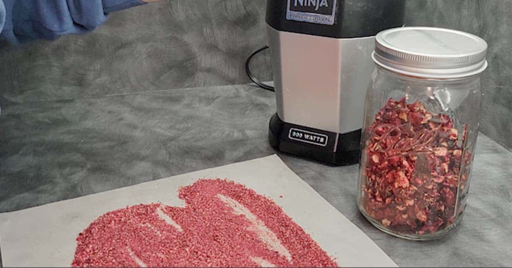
Which is the more faraway one, the jar filled with dried cranberries at 420,130 or the 900 watts label at 308,137? Reply in plain English.
Looks like the 900 watts label.

In this picture, how far from the camera is the silver metal jar lid at 430,51? Reply in plain English.
Somewhere near 67.1 cm.

I'd like to know the distance between the silver metal jar lid at 430,51 and the 900 watts label at 308,137. Reply in plain English.
Best guess: 18.0 cm.

If I drew a straight line from the jar filled with dried cranberries at 420,130 to the black grinder base at 314,143, how long would it be? Reply in plain English.
14.8 cm or so.

i need the depth for the black grinder base at 314,143
Reply in plain English.
I'd estimate 80.8 cm.

So how far away from us is pixel 108,204 in this picture? Reply in plain English.
Approximately 73.5 cm.

the depth at pixel 155,103? Reply in plain English.
The depth is 96.7 cm.

